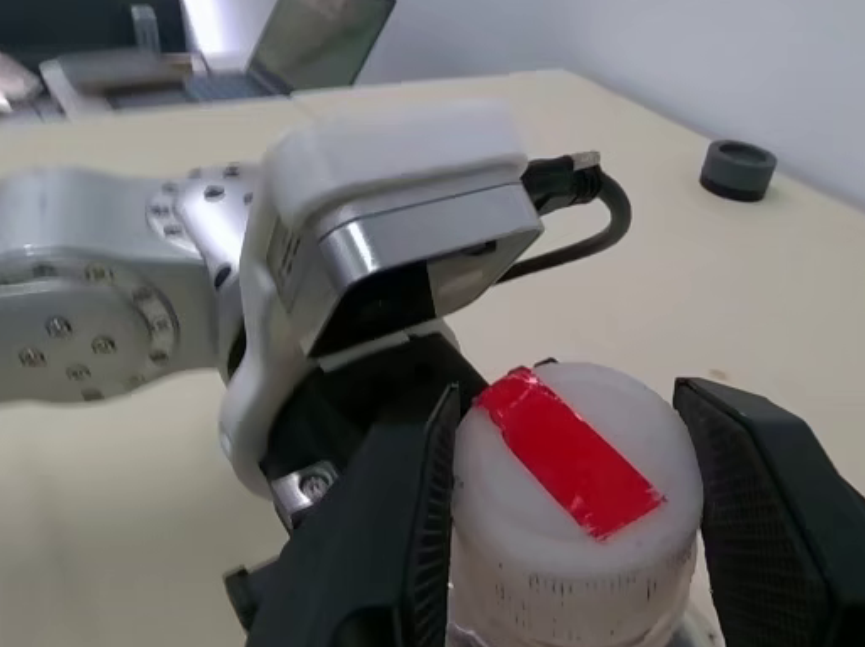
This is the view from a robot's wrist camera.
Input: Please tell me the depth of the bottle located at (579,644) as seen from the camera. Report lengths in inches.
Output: 3.6 inches
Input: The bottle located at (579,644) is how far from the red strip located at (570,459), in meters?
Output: 0.026 meters
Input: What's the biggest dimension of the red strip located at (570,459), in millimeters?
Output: 29 millimeters
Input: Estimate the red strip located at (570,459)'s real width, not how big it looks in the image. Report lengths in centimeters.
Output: 1.1 centimeters
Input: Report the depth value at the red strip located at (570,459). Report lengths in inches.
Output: 3.6 inches
